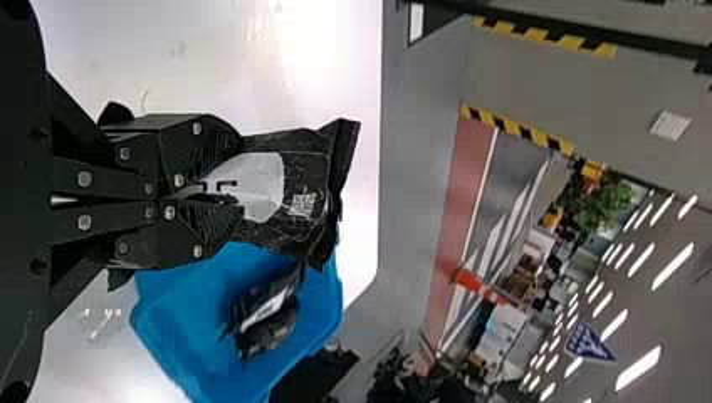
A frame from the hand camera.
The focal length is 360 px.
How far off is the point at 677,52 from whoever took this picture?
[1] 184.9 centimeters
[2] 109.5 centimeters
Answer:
2
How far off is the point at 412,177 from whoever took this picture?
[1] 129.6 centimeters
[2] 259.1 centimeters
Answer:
2
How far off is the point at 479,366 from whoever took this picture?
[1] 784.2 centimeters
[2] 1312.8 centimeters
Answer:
1
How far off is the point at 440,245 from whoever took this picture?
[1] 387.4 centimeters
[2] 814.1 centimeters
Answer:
1
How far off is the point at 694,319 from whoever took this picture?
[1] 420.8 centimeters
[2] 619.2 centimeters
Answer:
1
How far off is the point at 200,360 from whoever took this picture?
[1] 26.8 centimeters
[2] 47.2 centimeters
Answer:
2
